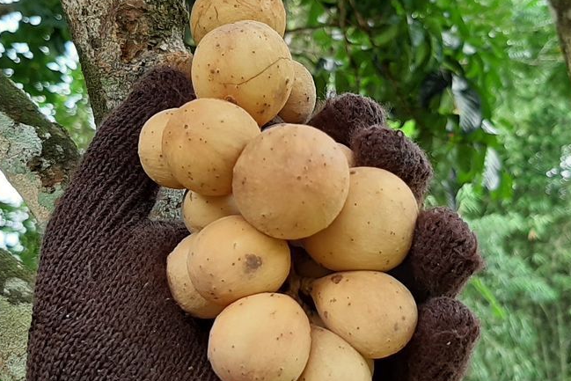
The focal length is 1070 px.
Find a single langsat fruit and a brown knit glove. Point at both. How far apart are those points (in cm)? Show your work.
Single langsat fruit: pixel (291, 181), depth ≈ 33.6 cm
Brown knit glove: pixel (160, 369), depth ≈ 38.9 cm
Difference across the image ≈ 8.4 cm
Depth difference = 38.9 - 33.6 = 5.3 cm
Straight-line distance = √(difference across the image² + depth difference²) = √(8.4² + 5.3²) = 9.9 cm
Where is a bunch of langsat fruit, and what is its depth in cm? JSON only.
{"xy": [277, 223], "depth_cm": 34.0}
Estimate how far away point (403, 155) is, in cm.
37.7
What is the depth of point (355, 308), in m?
0.350
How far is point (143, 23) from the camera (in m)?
0.450
